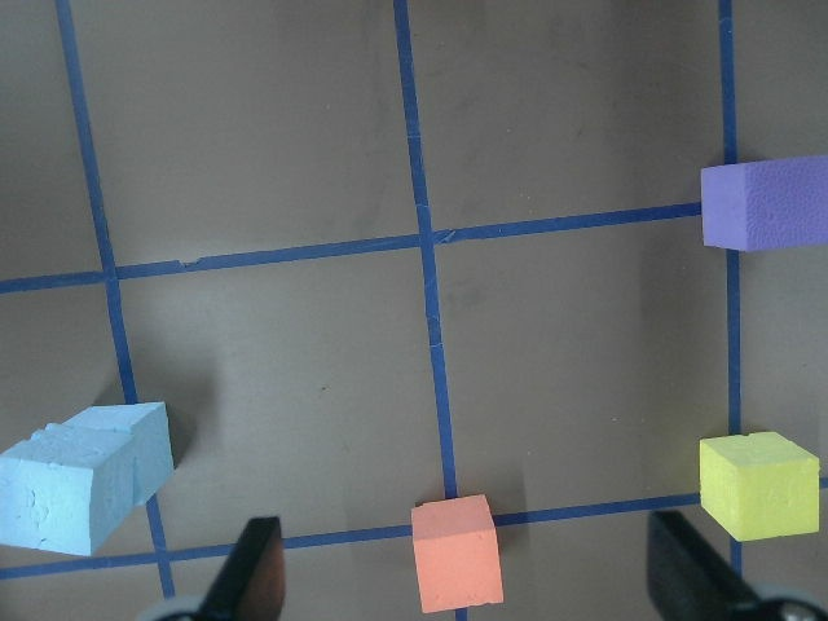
Measured along the approach axis, the fingertips are short of the yellow foam cube by 26.6 cm.
The yellow foam cube lies to the gripper's right.
